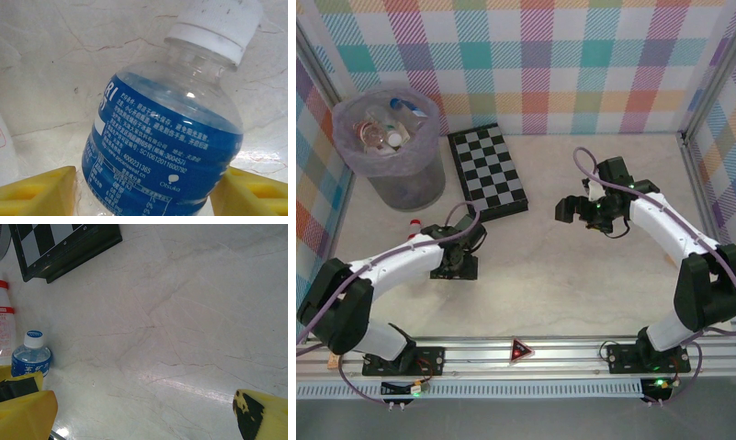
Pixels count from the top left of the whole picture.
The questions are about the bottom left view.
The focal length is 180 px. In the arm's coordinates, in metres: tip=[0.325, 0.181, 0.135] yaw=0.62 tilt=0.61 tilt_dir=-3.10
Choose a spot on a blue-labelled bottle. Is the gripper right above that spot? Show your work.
Blue-labelled bottle: at (31, 356)
Going straight down, the gripper lands at: (199, 349)
Error right in the image ≈ -0.287 m
Error up in the image ≈ -0.037 m
Image right, in the arm's axes = (cos(yaw), sin(yaw)) = (cos(0.62), sin(0.62)) = (0.814, 0.581)
Image up, in the arm's axes = (-sin(yaw), cos(yaw)) = (-0.581, 0.814)
Move = error right * image right + error up * image up = -0.287 * (0.814, 0.581) + (-0.037) * (-0.581, 0.814) = (-0.212, -0.197) m
Target = tip + move = (0.325, 0.181) + (-0.212, -0.197) = (0.113, -0.016) m
Distance to move = sqrt((-0.212)^2 + (-0.197)^2) = 0.289 m
Lined up (within 0.02 m)? 0.289 >= 0.02, so no
